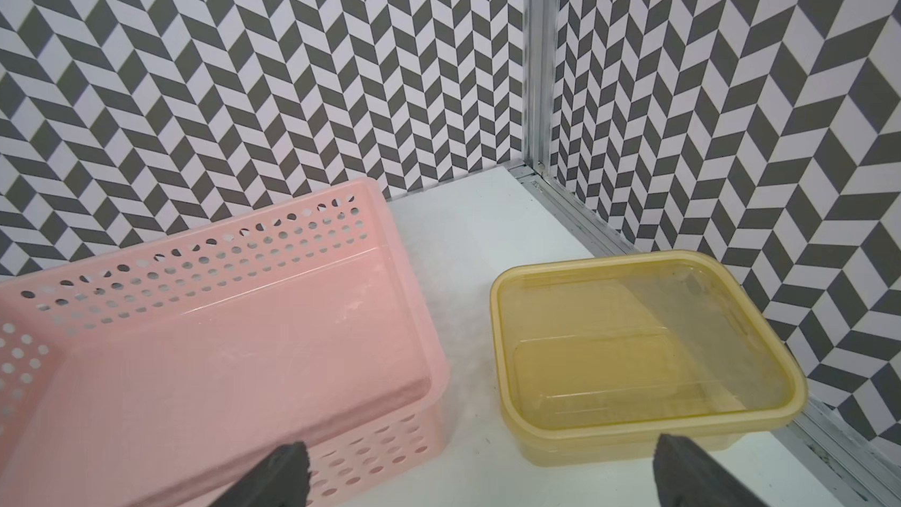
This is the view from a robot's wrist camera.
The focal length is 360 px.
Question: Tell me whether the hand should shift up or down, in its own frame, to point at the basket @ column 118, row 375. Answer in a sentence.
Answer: Shift down.

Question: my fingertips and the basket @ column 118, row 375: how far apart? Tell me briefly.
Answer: Estimated at 37.7 centimeters.

